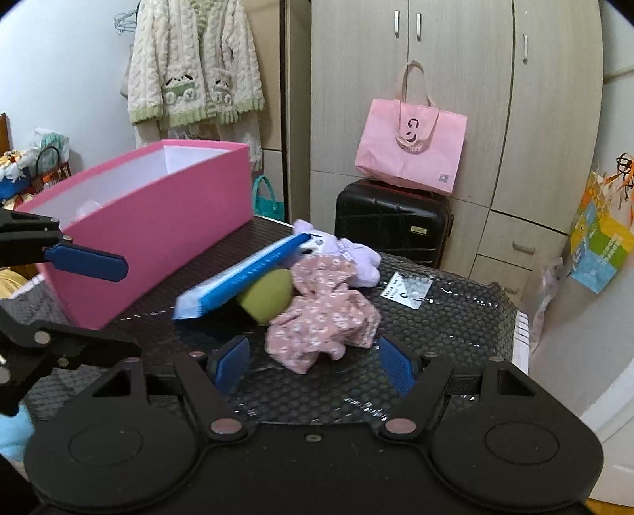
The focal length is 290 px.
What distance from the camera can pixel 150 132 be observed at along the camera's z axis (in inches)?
34.30

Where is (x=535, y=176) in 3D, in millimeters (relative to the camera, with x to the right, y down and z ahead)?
(744, -328, 740)

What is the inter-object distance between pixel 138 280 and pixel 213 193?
0.442 ft

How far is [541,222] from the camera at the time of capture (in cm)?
80.4

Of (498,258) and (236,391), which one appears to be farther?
(498,258)

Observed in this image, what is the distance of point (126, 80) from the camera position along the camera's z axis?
104.4 cm

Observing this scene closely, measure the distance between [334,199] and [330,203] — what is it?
2.8 centimetres

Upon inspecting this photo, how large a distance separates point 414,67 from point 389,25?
17.3cm

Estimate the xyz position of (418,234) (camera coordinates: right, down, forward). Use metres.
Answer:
(0.311, -0.119, 0.828)

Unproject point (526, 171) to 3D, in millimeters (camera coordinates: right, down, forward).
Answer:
(712, -345, 747)

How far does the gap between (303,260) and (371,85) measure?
2.863 feet

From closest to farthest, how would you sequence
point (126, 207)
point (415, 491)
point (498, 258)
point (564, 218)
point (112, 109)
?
point (415, 491)
point (126, 207)
point (564, 218)
point (498, 258)
point (112, 109)

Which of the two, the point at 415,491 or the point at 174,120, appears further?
the point at 174,120

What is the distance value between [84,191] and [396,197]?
31.13 inches

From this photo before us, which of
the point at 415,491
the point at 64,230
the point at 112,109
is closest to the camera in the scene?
the point at 415,491

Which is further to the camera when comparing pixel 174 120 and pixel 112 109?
pixel 112 109

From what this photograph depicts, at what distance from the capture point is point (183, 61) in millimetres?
773

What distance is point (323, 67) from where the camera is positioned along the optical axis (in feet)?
2.843

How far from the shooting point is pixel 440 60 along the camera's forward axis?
68.8 cm

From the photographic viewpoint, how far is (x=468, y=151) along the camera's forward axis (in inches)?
32.13

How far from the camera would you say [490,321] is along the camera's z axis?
250 millimetres

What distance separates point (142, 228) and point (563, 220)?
1177 millimetres

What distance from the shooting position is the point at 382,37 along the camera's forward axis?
0.723m
